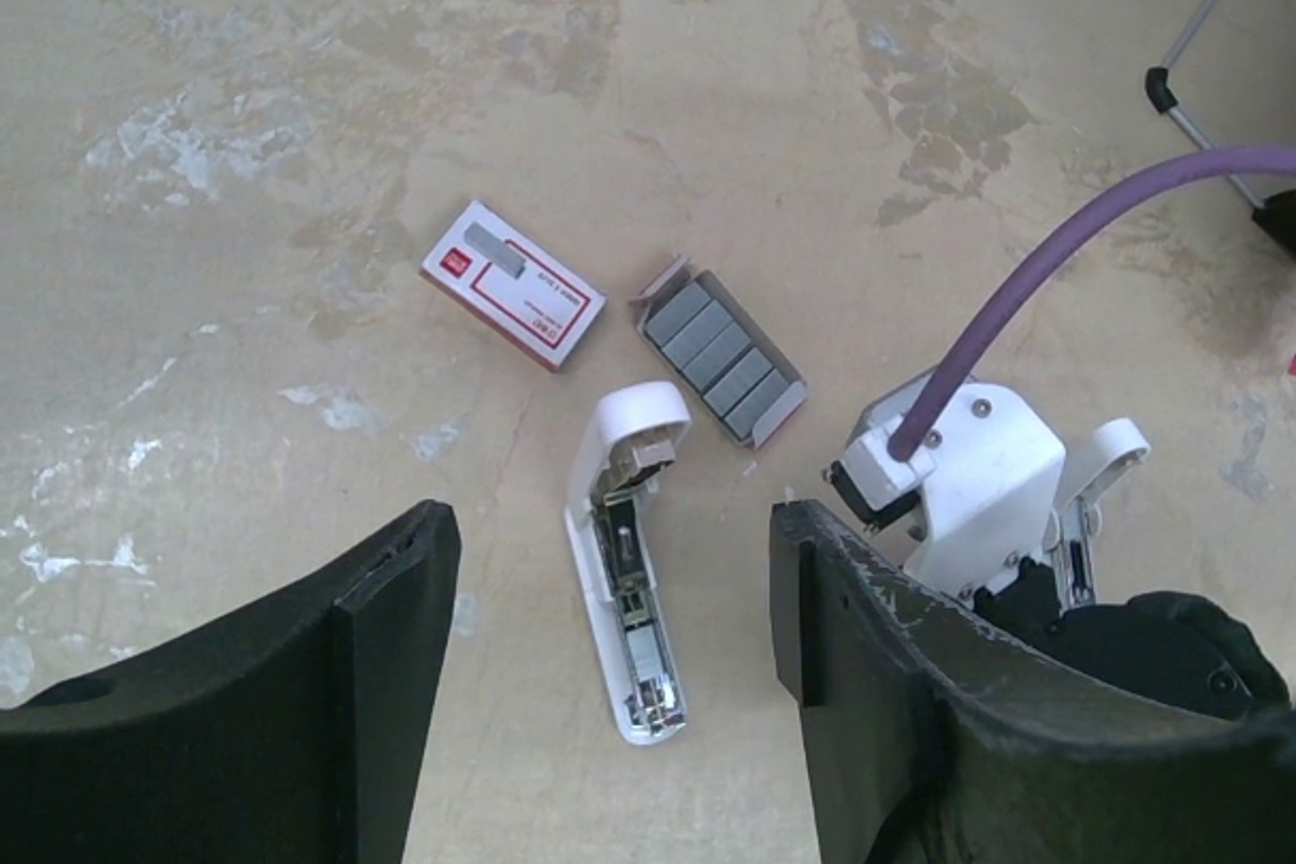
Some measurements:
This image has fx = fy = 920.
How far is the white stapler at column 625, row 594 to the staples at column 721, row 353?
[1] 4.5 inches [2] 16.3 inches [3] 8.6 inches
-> [1] 4.5 inches
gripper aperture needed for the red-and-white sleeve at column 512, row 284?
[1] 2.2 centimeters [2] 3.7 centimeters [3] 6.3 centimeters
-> [2] 3.7 centimeters
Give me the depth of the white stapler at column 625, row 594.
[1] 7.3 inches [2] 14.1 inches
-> [2] 14.1 inches
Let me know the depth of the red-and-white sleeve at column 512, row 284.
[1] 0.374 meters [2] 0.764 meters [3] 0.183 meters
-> [1] 0.374 meters
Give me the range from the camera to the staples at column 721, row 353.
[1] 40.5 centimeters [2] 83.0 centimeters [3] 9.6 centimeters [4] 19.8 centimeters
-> [1] 40.5 centimeters
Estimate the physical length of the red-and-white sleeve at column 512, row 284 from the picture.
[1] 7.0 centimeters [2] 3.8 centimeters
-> [1] 7.0 centimeters
